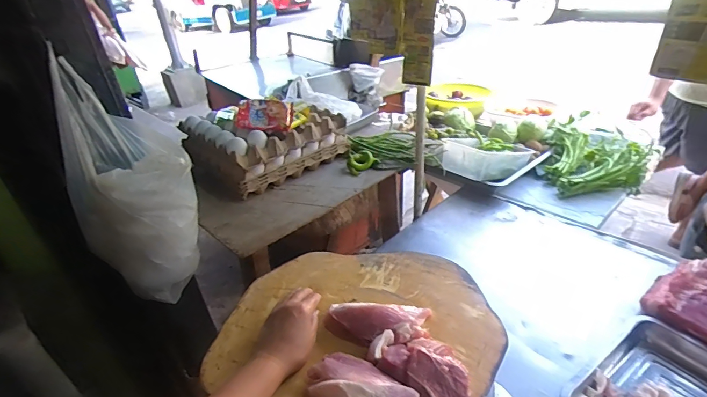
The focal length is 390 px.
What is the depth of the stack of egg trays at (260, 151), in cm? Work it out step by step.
Opposite edges: (183, 147), (347, 134)
Real size ≈ 39.3 cm
Size in the image = √((347 − 183)² + (147 − 134)²) = 165 px
Depth = focal length × real size / size in the image = 390 × 39.3 / 165 = 92.9 cm
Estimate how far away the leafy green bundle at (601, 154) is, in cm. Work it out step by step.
Opposite edges: (552, 152), (661, 152)
Real size ≈ 30.6 cm
Size in the image = 661 − 552 = 109 px
Depth = focal length × real size / size in the image = 390 × 30.6 / 109 = 109.5 cm
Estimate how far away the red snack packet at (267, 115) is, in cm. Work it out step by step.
Opposite edges: (235, 115), (292, 118)
Real size ≈ 12.7 cm
Size in the image = √((292 − 235)² + (118 − 115)²) = 57 px
Depth = focal length × real size / size in the image = 390 × 12.7 / 57 = 86.9 cm
